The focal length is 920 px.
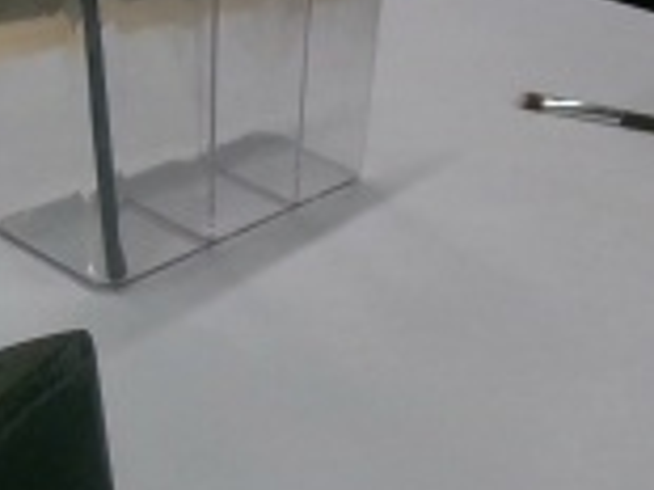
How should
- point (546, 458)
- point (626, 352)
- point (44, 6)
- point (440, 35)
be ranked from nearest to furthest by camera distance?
point (546, 458) < point (44, 6) < point (626, 352) < point (440, 35)

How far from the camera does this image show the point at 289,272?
1.002ft

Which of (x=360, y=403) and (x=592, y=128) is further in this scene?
(x=592, y=128)

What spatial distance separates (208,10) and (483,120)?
0.201m

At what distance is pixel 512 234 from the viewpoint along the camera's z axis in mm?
341

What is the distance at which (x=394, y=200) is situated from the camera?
1.178 ft

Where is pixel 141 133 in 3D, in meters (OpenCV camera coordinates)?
(-0.051, -0.031, 0.271)

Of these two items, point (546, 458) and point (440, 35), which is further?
point (440, 35)

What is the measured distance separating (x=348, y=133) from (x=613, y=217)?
0.111 meters

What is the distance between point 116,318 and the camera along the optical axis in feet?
0.907

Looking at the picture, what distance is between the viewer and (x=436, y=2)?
0.614 metres

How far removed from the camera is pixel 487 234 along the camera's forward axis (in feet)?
1.114

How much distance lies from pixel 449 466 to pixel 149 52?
13.7 cm

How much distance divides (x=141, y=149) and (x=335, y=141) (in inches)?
3.64

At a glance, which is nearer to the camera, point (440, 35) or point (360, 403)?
point (360, 403)

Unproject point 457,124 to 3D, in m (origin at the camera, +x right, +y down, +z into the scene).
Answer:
(0.063, -0.056, 0.431)

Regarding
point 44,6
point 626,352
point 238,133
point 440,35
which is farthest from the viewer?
point 440,35

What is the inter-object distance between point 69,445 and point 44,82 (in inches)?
7.96

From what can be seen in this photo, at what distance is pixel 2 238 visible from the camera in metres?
0.312

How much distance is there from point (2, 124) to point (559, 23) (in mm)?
410

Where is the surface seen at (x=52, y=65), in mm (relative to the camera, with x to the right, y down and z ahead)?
(-72, -48, 261)

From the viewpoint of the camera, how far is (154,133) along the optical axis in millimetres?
275

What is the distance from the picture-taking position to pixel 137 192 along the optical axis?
28.0cm
